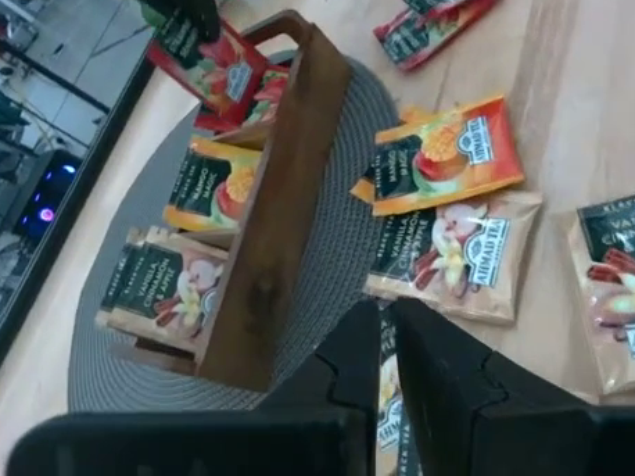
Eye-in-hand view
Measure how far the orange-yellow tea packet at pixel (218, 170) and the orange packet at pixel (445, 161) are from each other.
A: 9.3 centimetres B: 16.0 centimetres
B
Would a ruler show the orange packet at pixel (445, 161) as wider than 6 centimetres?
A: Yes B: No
A
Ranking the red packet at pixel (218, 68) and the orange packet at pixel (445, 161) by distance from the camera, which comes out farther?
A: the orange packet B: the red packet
B
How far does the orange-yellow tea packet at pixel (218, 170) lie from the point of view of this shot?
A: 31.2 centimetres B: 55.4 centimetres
A
